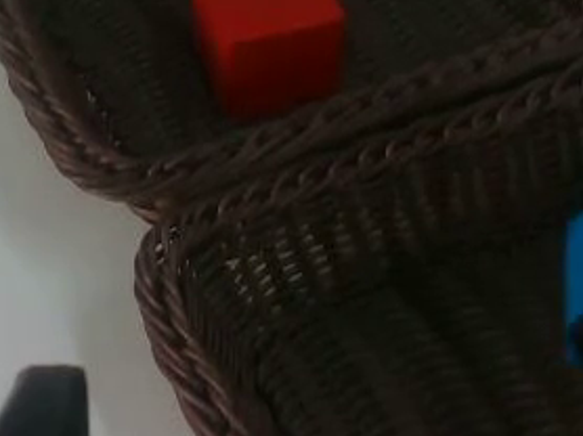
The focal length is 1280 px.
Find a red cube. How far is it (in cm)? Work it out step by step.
Pixel: (269, 17)
Edge pixels: (201, 42), (342, 12)
Size in pixels = sqrt((342 - 201)^2 + (42 - 12)^2) = 144 px
True size: about 5.7 cm
Distance from the camera = focal length * true size / size in pixels = 1280 * 5.7 / 144 = 50.7 cm
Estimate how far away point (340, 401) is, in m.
0.46
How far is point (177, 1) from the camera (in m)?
0.59
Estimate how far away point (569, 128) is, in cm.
49.3
